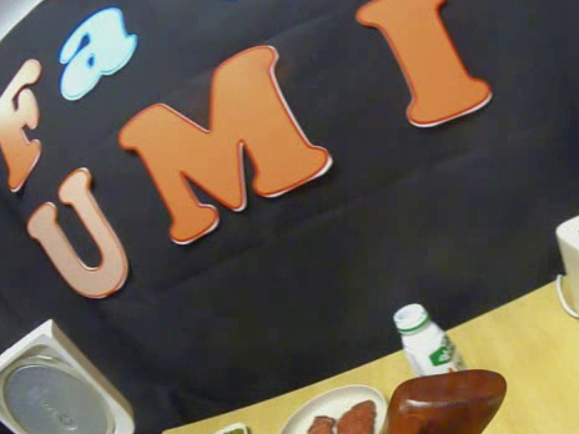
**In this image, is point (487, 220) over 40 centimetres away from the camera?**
Yes

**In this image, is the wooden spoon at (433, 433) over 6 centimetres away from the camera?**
Yes

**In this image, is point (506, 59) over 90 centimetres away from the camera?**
No

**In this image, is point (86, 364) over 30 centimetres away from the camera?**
Yes

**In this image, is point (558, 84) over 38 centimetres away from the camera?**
Yes

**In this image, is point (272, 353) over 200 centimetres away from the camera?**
No

